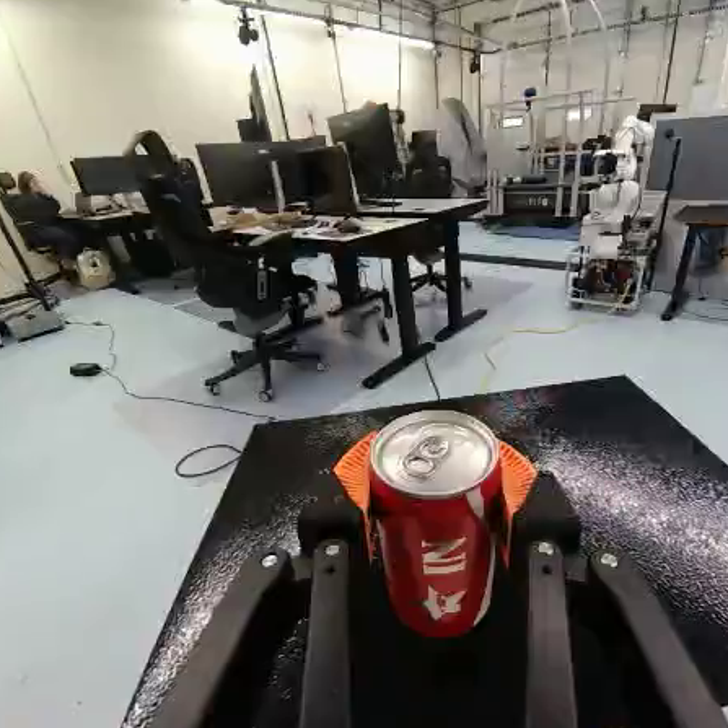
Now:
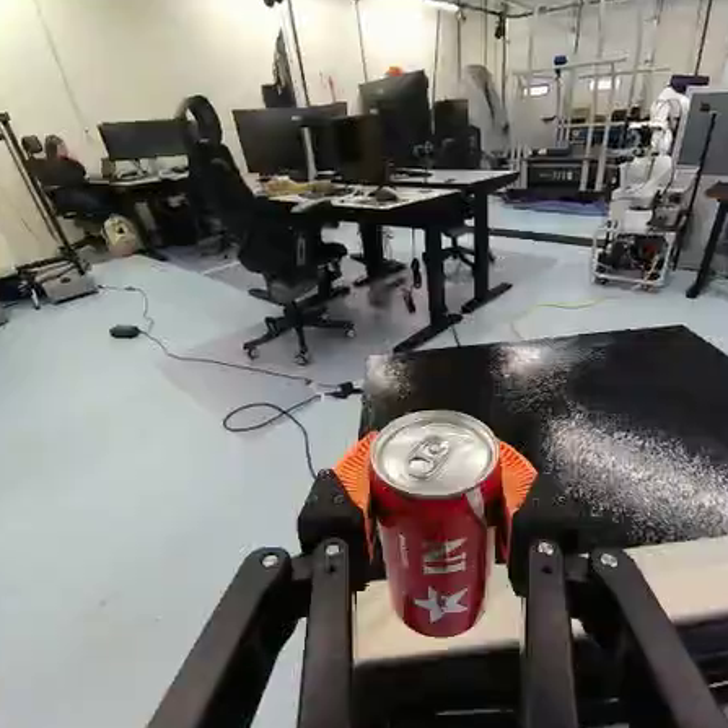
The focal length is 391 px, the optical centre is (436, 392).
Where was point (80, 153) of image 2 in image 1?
[54, 189]
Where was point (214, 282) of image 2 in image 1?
[184, 315]
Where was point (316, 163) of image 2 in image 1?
[285, 195]
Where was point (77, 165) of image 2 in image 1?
[51, 200]
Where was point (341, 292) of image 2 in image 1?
[313, 322]
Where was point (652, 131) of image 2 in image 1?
[616, 158]
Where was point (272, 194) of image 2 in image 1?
[237, 227]
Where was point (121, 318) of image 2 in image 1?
[83, 355]
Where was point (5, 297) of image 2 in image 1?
out of view
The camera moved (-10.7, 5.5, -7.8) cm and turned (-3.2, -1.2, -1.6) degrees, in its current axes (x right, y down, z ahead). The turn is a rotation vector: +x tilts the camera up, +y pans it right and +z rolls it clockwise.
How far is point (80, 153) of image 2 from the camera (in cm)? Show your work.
Same point in image 1: (54, 189)
Lens distortion: too large to triangulate
Depth by eye ≈ 418.7 cm
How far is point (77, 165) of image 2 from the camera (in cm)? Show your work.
Same point in image 1: (51, 200)
Lens distortion: too large to triangulate
Depth by eye ≈ 419.6 cm
